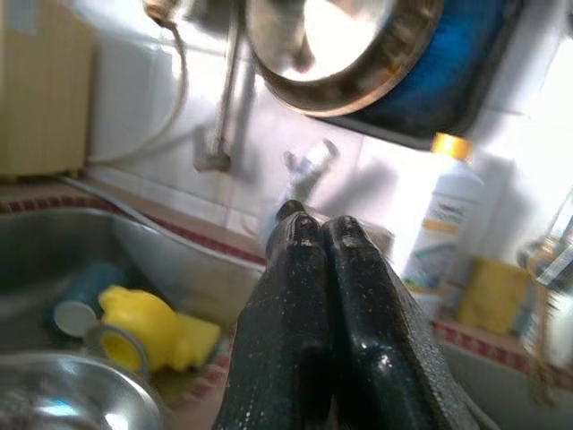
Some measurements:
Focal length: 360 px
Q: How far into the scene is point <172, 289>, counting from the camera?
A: Approx. 55.1 cm
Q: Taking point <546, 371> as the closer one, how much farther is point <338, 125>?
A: Approx. 11.6 cm
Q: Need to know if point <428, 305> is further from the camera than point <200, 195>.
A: No
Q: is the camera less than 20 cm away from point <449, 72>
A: No
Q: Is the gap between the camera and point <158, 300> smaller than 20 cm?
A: No
